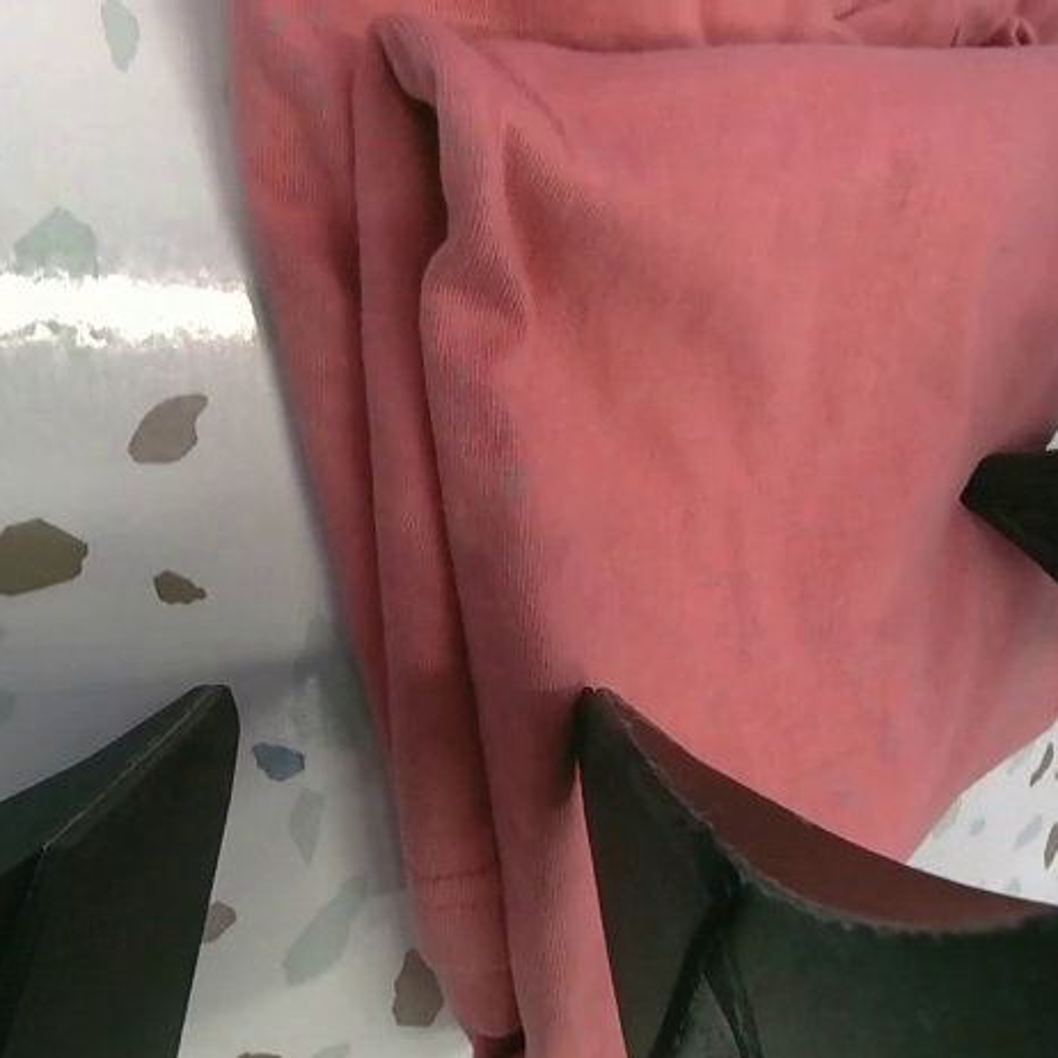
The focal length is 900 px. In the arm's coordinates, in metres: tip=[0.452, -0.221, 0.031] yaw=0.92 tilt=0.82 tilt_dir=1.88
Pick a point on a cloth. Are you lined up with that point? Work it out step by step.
Cloth: at (662, 330)
Going straight down, the gripper lands at: (390, 696)
Gap right in the picture ≈ 0.042 m
Gap up in the picture ≈ 0.061 m
Picture right, in the arm's axes = (cos(yaw), sin(yaw)) = (cos(0.92), sin(0.92)) = (0.606, 0.796)
Picture up, in the arm's axes = (-sin(yaw), cos(yaw)) = (-0.796, 0.606)
Move = gap right × picture right + gap up × picture up = 0.042 × (0.606, 0.796) + 0.061 × (-0.796, 0.606) = (-0.023, 0.070) m
Target = tip + move = (0.452, -0.221) + (-0.023, 0.070) = (0.429, -0.151) m
Distance to move = √((-0.023)² + 0.070²) = 0.074 m
Lined up (within 0.02 m)? 0.074 ≥ 0.02, so no
